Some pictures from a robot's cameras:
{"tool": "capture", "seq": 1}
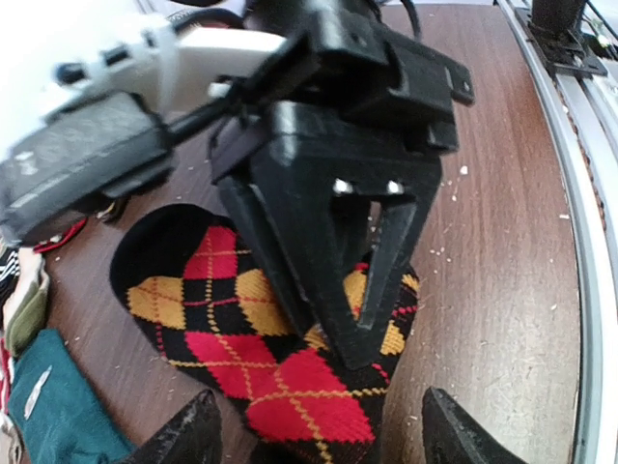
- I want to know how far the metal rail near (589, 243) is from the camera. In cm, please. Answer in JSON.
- {"answer_cm": 13.5}
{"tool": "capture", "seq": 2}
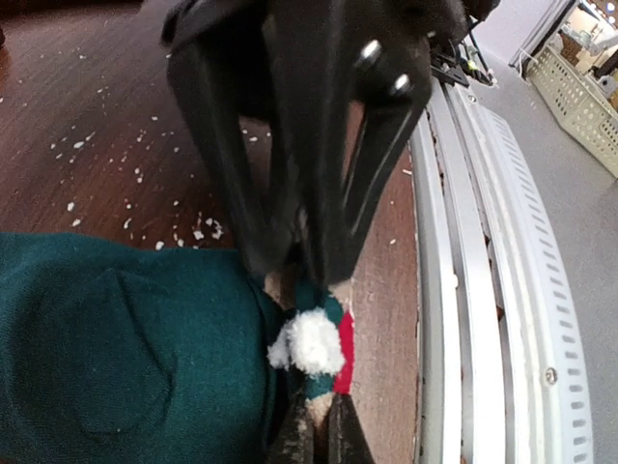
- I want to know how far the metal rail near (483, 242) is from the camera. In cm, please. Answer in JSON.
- {"answer_cm": 18.2}
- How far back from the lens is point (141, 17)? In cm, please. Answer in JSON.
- {"answer_cm": 21.0}
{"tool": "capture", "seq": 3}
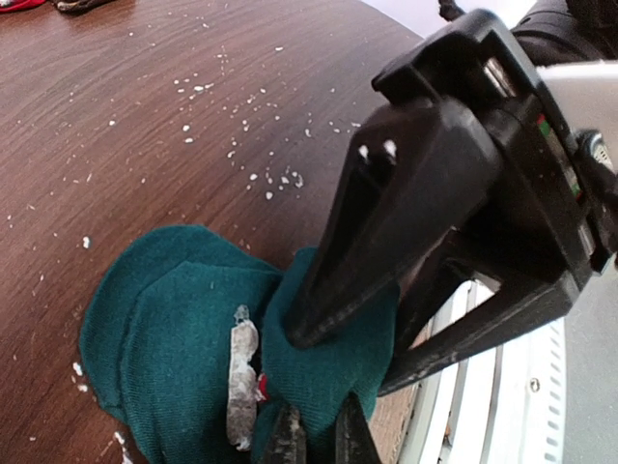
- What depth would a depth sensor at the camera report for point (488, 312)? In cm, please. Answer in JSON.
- {"answer_cm": 9.0}
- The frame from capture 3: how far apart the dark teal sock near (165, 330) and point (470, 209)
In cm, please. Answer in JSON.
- {"answer_cm": 9.9}
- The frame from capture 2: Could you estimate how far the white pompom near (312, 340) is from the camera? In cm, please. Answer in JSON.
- {"answer_cm": 8.5}
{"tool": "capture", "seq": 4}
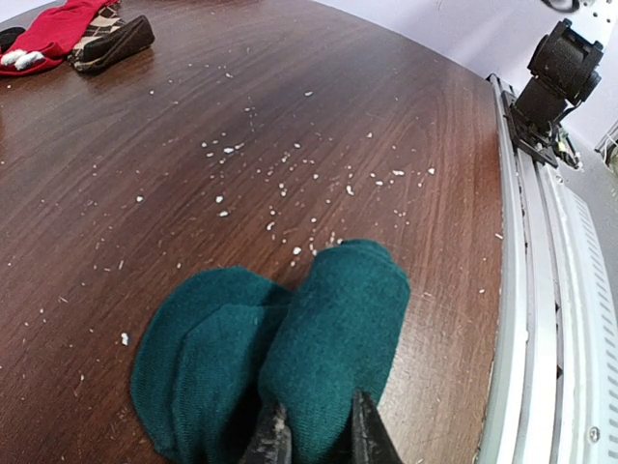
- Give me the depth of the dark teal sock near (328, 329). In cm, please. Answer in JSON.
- {"answer_cm": 8.7}
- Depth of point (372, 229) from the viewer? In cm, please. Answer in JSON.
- {"answer_cm": 17.4}
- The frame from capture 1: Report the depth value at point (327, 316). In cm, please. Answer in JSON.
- {"answer_cm": 9.6}
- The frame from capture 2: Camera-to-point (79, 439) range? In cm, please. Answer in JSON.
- {"answer_cm": 6.9}
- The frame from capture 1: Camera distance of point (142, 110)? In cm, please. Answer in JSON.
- {"answer_cm": 6.8}
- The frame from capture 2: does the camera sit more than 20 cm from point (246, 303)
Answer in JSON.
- {"answer": false}
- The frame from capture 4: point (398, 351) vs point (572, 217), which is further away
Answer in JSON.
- {"answer": "point (572, 217)"}
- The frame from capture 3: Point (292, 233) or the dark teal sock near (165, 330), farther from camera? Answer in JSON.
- {"answer": "point (292, 233)"}
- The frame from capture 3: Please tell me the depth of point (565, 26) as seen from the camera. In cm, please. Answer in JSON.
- {"answer_cm": 7.7}
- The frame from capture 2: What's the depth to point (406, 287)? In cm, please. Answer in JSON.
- {"answer_cm": 14.7}
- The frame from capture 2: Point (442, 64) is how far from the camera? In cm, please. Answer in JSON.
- {"answer_cm": 30.4}
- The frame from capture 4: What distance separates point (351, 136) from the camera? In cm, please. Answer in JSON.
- {"answer_cm": 22.3}
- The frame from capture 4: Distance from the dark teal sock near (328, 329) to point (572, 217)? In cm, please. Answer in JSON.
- {"answer_cm": 30.6}
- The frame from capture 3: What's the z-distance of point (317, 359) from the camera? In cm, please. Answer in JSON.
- {"answer_cm": 8.9}
